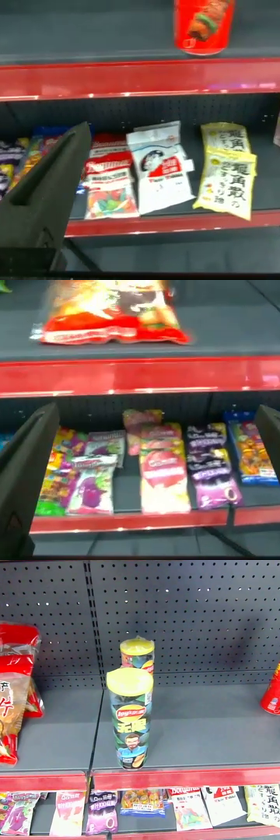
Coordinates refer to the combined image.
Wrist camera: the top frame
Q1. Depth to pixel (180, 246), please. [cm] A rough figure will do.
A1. 94 centimeters

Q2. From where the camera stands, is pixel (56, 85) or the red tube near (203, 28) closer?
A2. The red tube near (203, 28)

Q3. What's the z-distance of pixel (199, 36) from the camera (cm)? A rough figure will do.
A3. 28 centimeters

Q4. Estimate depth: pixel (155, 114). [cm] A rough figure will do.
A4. 76 centimeters

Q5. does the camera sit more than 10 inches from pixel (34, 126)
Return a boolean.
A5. True

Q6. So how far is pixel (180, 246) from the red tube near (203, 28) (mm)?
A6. 852 millimeters

